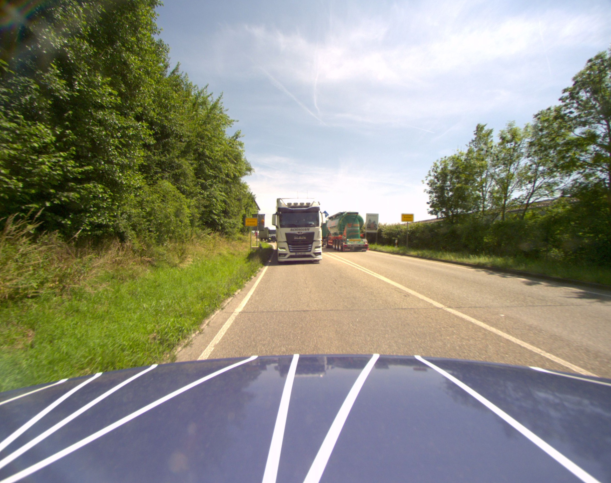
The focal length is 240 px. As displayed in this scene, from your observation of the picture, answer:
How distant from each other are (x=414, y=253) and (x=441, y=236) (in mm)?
3100

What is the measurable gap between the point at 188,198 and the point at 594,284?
1528cm

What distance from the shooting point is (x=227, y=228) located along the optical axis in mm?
19375

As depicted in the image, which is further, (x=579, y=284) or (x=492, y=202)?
(x=492, y=202)

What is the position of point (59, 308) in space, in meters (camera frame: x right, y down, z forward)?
(-4.56, 1.24, 4.21)

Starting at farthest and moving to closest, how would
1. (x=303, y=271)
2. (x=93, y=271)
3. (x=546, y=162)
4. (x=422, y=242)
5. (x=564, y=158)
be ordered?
(x=422, y=242)
(x=546, y=162)
(x=564, y=158)
(x=303, y=271)
(x=93, y=271)

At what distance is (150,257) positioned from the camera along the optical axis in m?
7.55

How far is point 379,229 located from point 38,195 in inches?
1124

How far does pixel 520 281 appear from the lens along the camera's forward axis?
827cm

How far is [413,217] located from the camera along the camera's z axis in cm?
1890

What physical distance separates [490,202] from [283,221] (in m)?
13.7

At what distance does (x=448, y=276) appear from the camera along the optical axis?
9.45 meters

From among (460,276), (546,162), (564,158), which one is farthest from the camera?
(546,162)

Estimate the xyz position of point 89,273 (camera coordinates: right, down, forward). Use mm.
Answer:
(-5409, 789, 5708)

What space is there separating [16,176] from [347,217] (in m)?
18.9

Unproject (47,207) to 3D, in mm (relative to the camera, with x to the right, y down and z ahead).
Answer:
(-5311, -690, 4629)

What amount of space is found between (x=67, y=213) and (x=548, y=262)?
17.6m

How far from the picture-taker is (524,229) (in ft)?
40.8

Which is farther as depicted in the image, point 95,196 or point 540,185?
point 540,185

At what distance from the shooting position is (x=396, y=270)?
1105 centimetres

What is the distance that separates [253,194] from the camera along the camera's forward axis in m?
34.0

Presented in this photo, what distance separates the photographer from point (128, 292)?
577 centimetres

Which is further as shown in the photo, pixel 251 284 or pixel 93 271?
pixel 251 284
